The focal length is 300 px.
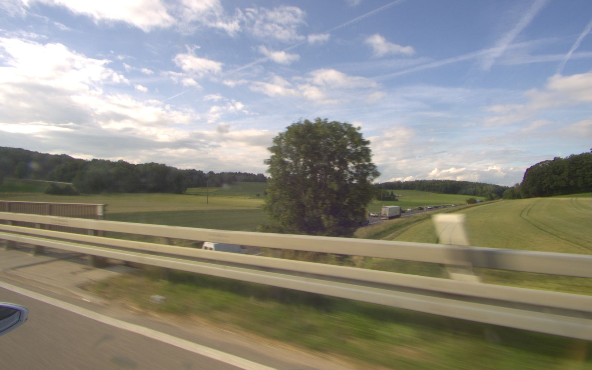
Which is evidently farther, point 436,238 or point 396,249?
point 436,238

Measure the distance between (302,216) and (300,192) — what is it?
2.88 metres

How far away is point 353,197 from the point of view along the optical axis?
934 inches

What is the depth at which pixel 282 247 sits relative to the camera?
23977 millimetres

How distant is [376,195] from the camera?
79.8 feet

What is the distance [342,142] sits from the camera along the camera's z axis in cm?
2340

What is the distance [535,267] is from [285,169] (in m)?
24.0

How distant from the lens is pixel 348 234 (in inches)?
897

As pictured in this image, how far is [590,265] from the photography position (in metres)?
26.8

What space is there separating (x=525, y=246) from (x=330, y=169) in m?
27.6

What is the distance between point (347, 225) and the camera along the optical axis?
79.1ft

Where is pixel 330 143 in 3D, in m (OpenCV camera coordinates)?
(2.73, -3.56, 23.91)

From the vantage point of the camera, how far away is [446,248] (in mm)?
38994

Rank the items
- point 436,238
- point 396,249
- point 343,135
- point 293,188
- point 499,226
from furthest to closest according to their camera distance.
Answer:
point 499,226, point 436,238, point 396,249, point 293,188, point 343,135

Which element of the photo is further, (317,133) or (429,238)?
(429,238)

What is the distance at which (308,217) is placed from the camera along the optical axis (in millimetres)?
24167

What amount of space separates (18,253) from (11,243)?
1.46 metres

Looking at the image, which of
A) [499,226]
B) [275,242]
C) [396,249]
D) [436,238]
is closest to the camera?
[275,242]

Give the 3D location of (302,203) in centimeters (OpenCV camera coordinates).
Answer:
(54, 102, 2502)

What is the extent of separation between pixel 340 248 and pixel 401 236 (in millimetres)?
33279

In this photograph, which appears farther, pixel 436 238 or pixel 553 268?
pixel 436 238

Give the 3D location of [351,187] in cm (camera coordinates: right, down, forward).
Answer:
(448, -29, 2449)

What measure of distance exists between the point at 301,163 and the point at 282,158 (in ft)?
5.51
